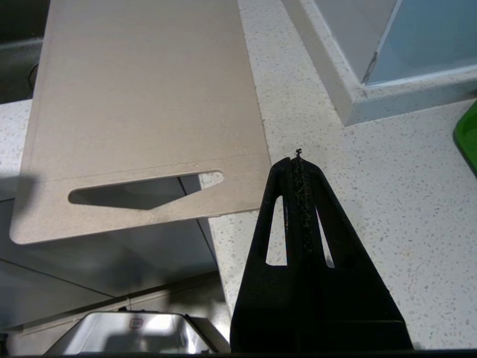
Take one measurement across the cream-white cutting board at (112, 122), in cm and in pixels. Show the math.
True span ≈ 24.5 cm
Endpoints: (29, 122), (262, 122)
Span in the image = 262 - 29 = 233 px
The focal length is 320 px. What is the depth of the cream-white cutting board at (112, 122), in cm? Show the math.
Distance = focal length * true span / span in the image = 320 * 24.5 / 233 = 33.6 cm
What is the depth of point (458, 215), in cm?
31.8
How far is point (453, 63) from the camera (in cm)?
34.0
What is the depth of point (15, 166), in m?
0.312
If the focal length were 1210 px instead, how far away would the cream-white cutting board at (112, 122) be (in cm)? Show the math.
Distance = focal length * true span / span in the image = 1210 * 24.5 / 233 = 127.2 cm
